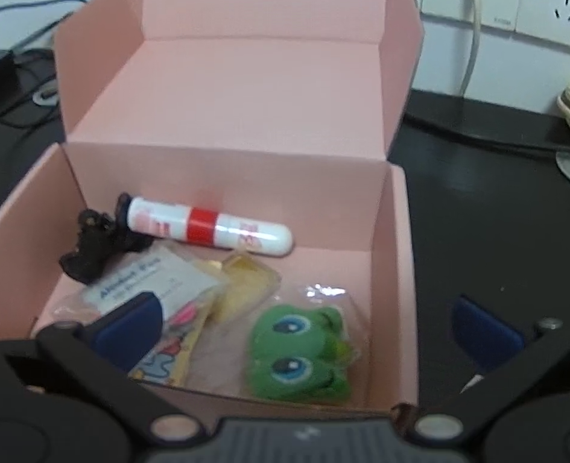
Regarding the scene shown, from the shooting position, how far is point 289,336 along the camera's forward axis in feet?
0.573

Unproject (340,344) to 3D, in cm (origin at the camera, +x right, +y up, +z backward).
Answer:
(2.2, -4.5, -17.4)

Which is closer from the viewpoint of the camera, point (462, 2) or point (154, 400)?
point (154, 400)

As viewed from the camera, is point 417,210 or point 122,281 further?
point 417,210

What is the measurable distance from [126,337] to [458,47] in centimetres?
36.4

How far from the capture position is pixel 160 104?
0.229 metres

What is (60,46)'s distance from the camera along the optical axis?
0.641ft

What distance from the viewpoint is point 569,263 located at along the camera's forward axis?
8.79 inches

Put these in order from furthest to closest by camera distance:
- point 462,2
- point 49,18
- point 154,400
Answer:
1. point 49,18
2. point 462,2
3. point 154,400

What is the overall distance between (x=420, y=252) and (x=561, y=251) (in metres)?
0.090

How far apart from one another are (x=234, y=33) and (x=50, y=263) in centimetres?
18.2

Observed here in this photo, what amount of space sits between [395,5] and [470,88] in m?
0.185

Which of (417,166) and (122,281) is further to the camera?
(417,166)

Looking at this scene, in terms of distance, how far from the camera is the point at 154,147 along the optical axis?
20.9 cm

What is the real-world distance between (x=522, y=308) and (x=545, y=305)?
0.049ft

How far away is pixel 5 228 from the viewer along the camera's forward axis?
176 mm

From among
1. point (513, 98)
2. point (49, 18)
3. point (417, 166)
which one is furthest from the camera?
point (49, 18)

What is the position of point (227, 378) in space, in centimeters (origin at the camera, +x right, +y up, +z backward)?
(-2.3, -5.9, -17.1)

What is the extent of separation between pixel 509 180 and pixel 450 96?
0.121 meters

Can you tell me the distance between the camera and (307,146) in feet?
0.661

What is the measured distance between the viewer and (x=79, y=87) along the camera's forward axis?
0.714 ft

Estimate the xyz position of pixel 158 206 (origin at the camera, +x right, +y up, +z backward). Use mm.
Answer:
(-64, 12, -219)

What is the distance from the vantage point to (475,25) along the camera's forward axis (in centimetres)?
30.4
